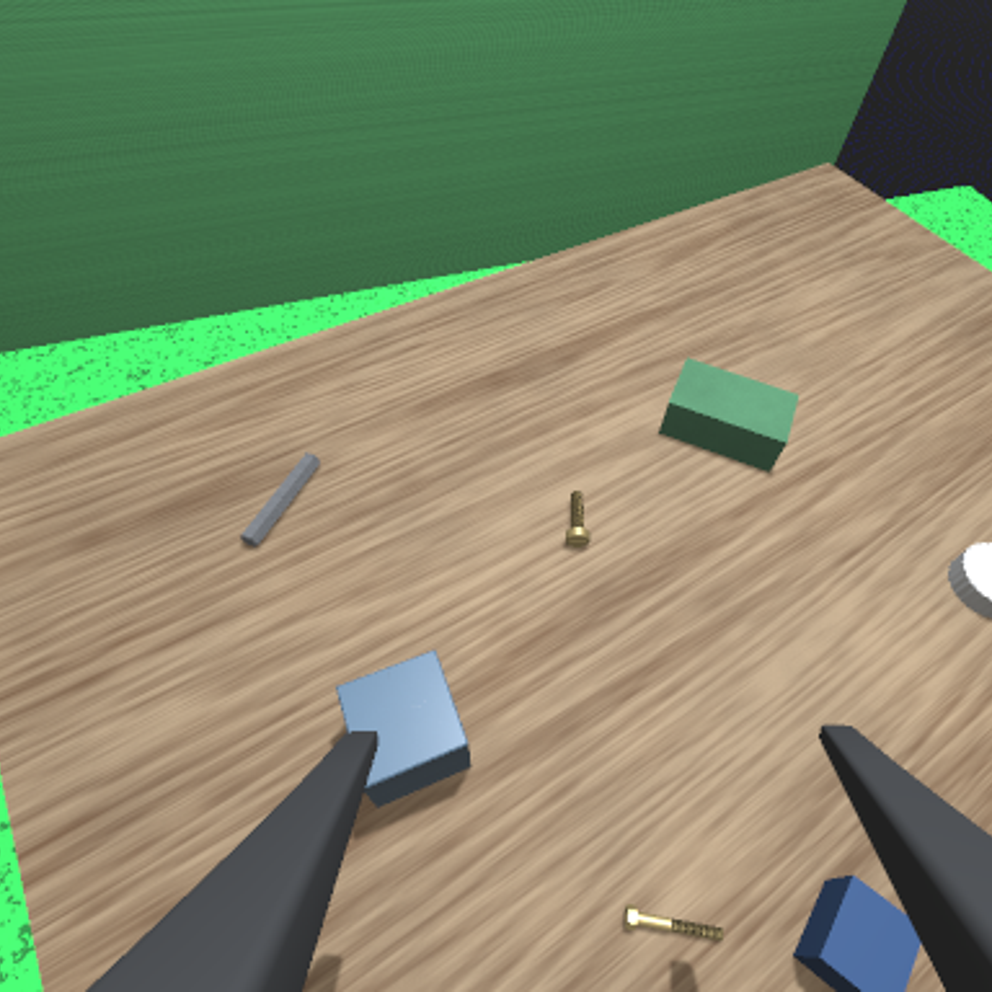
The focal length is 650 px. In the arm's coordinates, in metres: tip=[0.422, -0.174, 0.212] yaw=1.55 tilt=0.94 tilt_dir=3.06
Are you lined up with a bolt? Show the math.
Bolt: pixel (670, 923)
Going straight down, the gripper lands at: (553, 821)
Gap right in the image ≈ 0.039 m
Gap up in the image ≈ -0.031 m
Image right, in the arm's axes = (cos(yaw), sin(yaw)) = (cos(1.55), sin(1.55)) = (0.021, 1.000)
Image up, in the arm's axes = (-sin(yaw), cos(yaw)) = (-1.000, 0.021)
Move = gap right × image right + gap up × image up = 0.039 × (0.021, 1.000) + (-0.031) × (-1.000, 0.021) = (0.032, 0.038) m
New position = tip + move = (0.422, -0.174) + (0.032, 0.038) = (0.454, -0.136) m
Length of the move = √(0.032² + 0.038²) = 0.050 m
Lined up (within 0.02 m)? 0.050 ≥ 0.02, so no
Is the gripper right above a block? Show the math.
Block: pixel (406, 727)
Going straight down, the gripper lands at: (553, 821)
Gap right in the image ≈ -0.052 m
Gap up in the image ≈ 0.024 m
Image right, in the arm's axes = (cos(yaw), sin(yaw)) = (cos(1.55), sin(1.55)) = (0.021, 1.000)
Image up, in the arm's axes = (-sin(yaw), cos(yaw)) = (-1.000, 0.021)
Move = gap right × image right + gap up × image up = -0.052 × (0.021, 1.000) + 0.024 × (-1.000, 0.021) = (-0.025, -0.051) m
New position = tip + move = (0.422, -0.174) + (-0.025, -0.051) = (0.397, -0.225) m
Length of the move = √((-0.025)² + (-0.051)²) = 0.057 m
Lined up (within 0.02 m)? 0.057 ≥ 0.02, so no
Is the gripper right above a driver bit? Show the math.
Driver bit: pixel (280, 499)
Going straight down, the gripper lands at: (553, 821)
Gap right in the image ≈ -0.123 m
Gap up in the image ≈ 0.130 m
Image right, in the arm's axes = (cos(yaw), sin(yaw)) = (cos(1.55), sin(1.55)) = (0.021, 1.000)
Image up, in the arm's axes = (-sin(yaw), cos(yaw)) = (-1.000, 0.021)
Move = gap right × image right + gap up × image up = -0.123 × (0.021, 1.000) + 0.130 × (-1.000, 0.021) = (-0.133, -0.120) m
New position = tip + move = (0.422, -0.174) + (-0.133, -0.120) = (0.289, -0.294) m
Length of the move = √((-0.133)² + (-0.120)²) = 0.179 m
Lined up (within 0.02 m)? 0.179 ≥ 0.02, so no
